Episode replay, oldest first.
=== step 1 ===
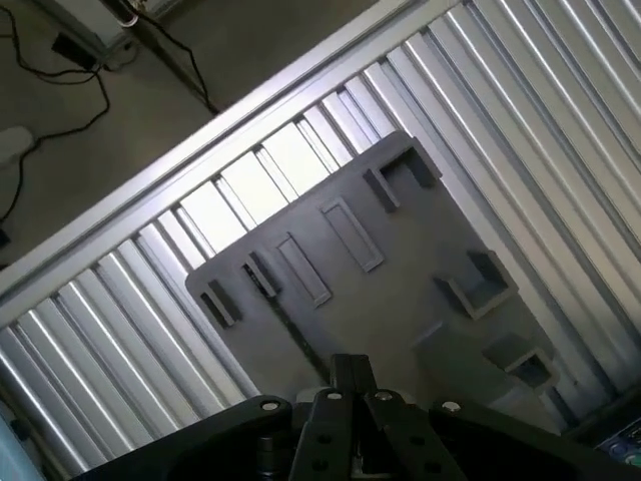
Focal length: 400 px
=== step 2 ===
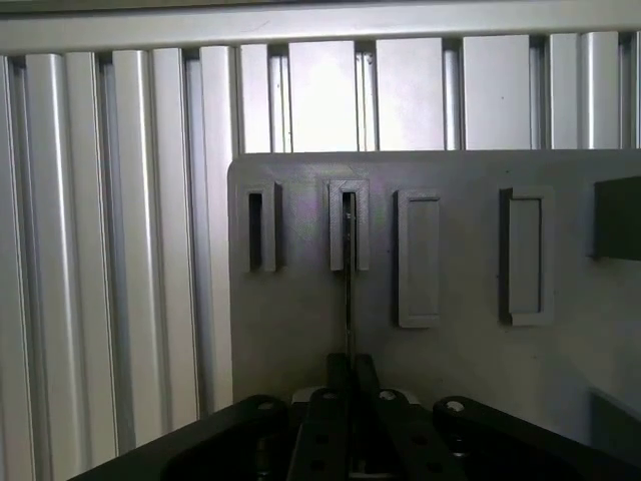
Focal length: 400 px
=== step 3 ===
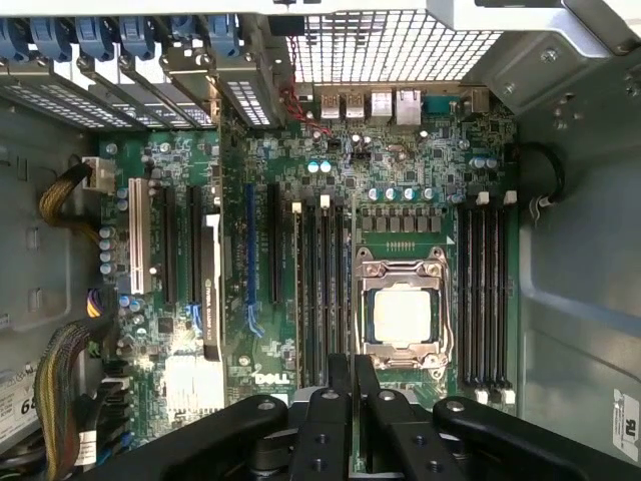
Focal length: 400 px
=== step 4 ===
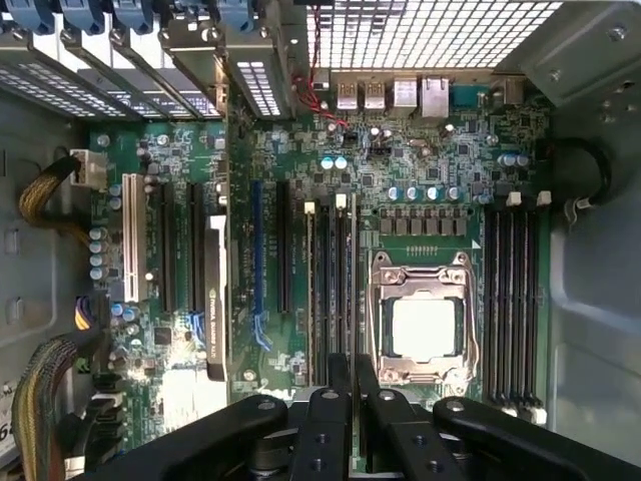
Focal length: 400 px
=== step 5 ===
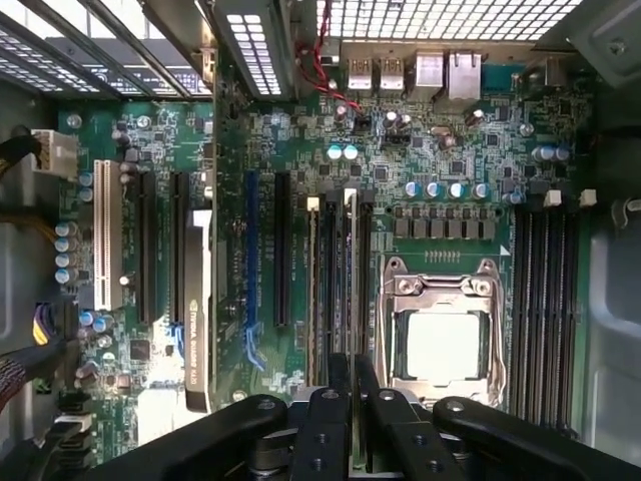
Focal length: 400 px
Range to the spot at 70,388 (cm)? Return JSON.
{"result_cm": 23.8}

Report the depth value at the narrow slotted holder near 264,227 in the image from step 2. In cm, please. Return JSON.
{"result_cm": 15.8}

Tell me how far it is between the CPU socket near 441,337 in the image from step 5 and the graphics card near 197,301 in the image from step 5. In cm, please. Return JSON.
{"result_cm": 14.3}

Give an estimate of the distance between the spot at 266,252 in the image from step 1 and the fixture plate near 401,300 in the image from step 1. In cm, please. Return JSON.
{"result_cm": 10.9}

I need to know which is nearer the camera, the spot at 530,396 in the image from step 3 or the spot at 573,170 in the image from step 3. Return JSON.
{"result": "spot at 573,170 in the image from step 3"}

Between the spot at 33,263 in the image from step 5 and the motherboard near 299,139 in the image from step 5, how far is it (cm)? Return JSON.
{"result_cm": 16.9}

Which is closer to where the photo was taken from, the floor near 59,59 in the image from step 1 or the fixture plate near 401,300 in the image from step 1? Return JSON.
{"result": "fixture plate"}

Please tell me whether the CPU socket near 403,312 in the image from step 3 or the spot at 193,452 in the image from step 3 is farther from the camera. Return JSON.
{"result": "CPU socket near 403,312 in the image from step 3"}

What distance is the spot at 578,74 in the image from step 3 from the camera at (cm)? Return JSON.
{"result_cm": 18.5}

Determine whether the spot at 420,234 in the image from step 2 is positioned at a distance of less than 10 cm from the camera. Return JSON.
{"result": false}

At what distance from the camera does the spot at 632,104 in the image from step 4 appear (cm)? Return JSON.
{"result_cm": 19.8}

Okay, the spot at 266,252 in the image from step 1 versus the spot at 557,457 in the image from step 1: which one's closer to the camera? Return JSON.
{"result": "spot at 557,457 in the image from step 1"}

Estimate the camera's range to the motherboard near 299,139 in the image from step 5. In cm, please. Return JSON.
{"result_cm": 23.5}

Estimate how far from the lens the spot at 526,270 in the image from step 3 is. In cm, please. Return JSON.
{"result_cm": 29.6}

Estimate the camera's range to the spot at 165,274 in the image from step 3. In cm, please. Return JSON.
{"result_cm": 29.6}

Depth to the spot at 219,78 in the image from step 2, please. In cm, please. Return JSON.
{"result_cm": 17.9}

